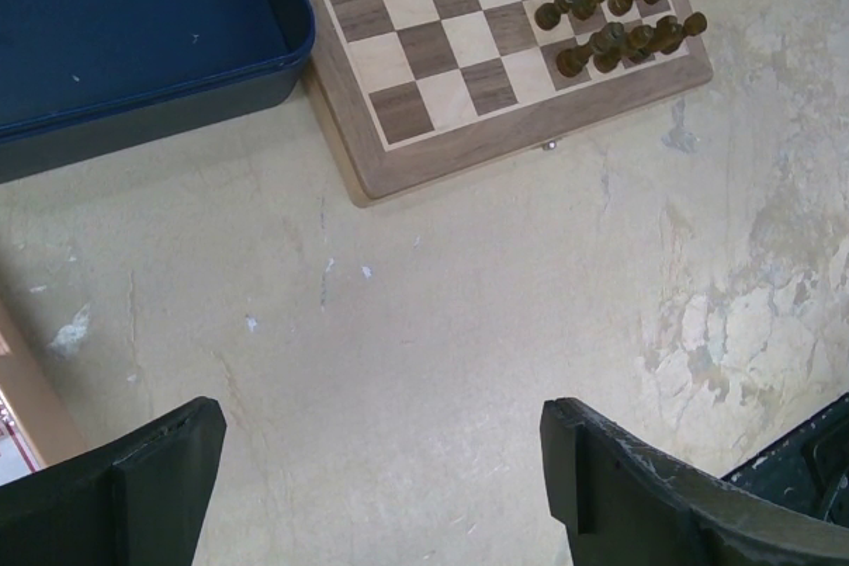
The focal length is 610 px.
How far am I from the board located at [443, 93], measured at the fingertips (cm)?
I'd put it at 25 cm.
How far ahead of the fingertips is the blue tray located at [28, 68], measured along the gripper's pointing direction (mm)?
201 mm ahead.
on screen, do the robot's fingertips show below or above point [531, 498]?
In the picture, the robot's fingertips are above point [531, 498].
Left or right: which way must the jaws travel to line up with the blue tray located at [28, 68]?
That's left.
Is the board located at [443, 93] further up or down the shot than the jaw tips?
In the shot, the board located at [443, 93] appears further up.
